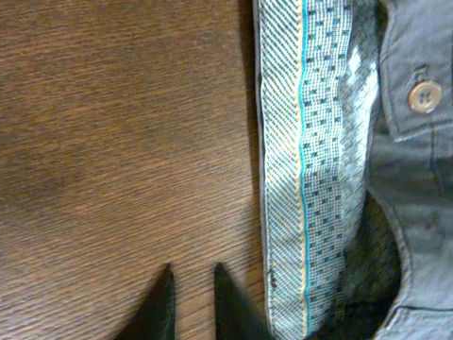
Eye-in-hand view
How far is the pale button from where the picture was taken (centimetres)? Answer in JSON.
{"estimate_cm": 15.1}

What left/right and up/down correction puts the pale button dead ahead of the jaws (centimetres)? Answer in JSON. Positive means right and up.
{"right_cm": 11.5, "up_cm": 4.0}

